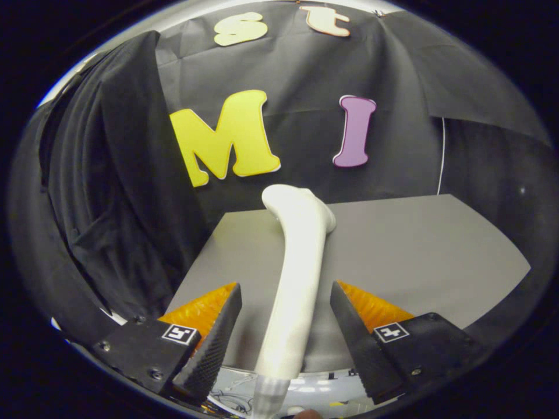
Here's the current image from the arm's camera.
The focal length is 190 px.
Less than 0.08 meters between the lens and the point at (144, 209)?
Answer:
no
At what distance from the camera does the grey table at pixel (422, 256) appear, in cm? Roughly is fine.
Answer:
17 centimeters
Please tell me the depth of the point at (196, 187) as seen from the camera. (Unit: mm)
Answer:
597 millimeters
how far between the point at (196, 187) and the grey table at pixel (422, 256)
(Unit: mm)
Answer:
643 millimeters
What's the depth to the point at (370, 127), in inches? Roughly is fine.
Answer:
21 inches
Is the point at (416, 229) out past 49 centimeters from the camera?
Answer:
no
